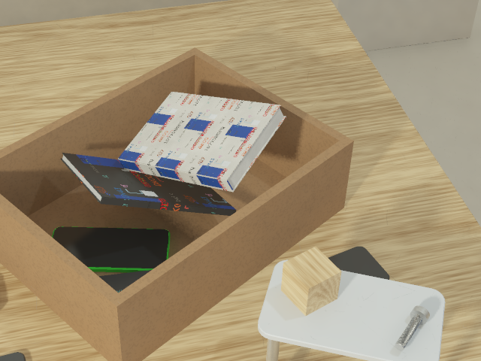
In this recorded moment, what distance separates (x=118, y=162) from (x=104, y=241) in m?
0.110

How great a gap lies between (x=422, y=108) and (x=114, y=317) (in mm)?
1703

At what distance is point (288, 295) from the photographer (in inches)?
37.76

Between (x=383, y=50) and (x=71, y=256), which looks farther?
(x=383, y=50)

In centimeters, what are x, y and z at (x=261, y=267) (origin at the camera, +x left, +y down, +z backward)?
(-2.7, 11.1, -115.0)

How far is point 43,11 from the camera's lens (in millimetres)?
1569

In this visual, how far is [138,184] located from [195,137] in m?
0.096

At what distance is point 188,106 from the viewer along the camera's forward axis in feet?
3.907

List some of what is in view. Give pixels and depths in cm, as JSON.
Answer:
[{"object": "book", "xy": [143, 187], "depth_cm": 114.2}, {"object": "bolt", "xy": [417, 319], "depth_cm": 92.7}]

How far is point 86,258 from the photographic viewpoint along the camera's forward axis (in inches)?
45.14

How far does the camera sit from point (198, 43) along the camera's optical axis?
5.063 ft

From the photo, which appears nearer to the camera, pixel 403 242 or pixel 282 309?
pixel 282 309

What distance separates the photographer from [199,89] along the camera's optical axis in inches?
52.65

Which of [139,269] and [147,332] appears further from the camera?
[139,269]

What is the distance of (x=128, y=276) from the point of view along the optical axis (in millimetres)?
1117

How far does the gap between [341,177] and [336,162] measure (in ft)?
0.127

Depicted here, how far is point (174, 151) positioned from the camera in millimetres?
1134

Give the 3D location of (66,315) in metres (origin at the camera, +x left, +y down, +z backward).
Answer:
(0.208, 0.161, -1.069)
